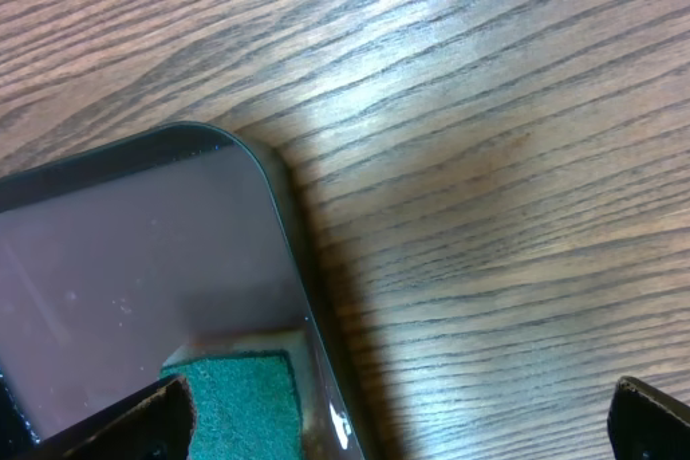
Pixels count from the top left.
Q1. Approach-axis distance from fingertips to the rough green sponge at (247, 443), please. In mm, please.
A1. About 55mm along the axis.

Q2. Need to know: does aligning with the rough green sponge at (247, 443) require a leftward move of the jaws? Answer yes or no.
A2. yes

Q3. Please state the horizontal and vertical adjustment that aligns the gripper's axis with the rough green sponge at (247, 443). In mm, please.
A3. Move 63mm to the left and 79mm down.

